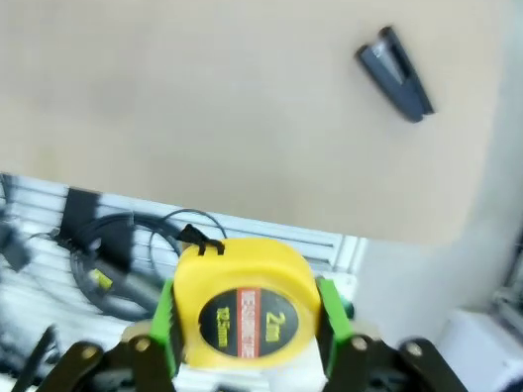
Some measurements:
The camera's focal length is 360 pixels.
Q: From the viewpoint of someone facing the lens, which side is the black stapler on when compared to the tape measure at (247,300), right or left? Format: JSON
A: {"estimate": "left"}
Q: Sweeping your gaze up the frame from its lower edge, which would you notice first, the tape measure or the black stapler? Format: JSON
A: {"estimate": "the tape measure"}
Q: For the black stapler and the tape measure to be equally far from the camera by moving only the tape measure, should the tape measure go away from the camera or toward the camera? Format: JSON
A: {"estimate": "away from the camera"}
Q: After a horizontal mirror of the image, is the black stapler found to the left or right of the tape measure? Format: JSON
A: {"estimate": "left"}
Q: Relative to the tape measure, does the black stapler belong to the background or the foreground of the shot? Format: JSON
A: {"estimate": "the background"}
